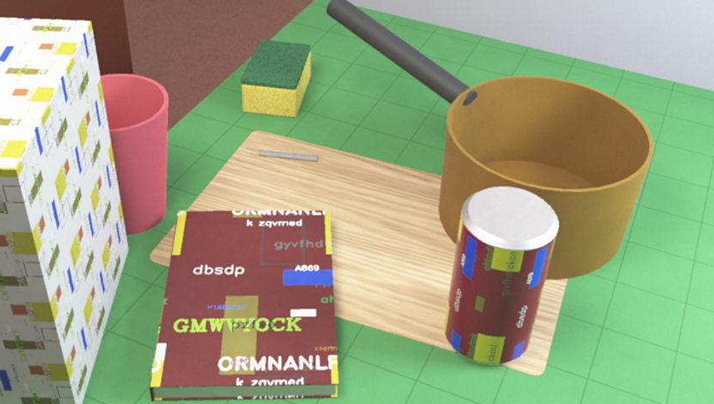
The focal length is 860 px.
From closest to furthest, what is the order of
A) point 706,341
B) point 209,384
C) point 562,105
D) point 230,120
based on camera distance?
point 209,384 < point 706,341 < point 562,105 < point 230,120

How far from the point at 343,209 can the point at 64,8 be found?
0.591m

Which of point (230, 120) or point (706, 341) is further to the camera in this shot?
point (230, 120)

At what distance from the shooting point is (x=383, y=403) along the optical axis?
2.002 feet

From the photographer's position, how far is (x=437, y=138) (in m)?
0.870

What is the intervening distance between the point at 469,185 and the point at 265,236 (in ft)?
0.568

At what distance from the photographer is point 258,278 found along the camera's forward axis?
2.230 feet

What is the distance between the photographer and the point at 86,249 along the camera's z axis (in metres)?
0.597

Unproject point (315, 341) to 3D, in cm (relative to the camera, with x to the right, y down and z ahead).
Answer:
(-3.0, 10.2, 63.1)

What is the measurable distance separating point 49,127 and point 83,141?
0.071 metres

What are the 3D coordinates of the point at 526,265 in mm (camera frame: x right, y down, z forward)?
(113, 42, 576)

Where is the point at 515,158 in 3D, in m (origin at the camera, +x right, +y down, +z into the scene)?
(0.153, -0.042, 0.837)

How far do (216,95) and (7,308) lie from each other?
17.01 inches

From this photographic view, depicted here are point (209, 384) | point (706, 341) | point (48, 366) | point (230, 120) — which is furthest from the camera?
point (230, 120)

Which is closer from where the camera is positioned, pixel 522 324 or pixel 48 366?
pixel 48 366

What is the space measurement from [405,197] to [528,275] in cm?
22.8

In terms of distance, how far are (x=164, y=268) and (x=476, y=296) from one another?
26.3 centimetres

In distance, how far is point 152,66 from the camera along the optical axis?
2.326m

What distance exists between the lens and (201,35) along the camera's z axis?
8.116 feet

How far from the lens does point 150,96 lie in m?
0.721

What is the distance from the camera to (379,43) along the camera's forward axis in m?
0.800

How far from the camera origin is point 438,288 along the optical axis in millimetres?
702

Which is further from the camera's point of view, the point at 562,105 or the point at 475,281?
the point at 562,105
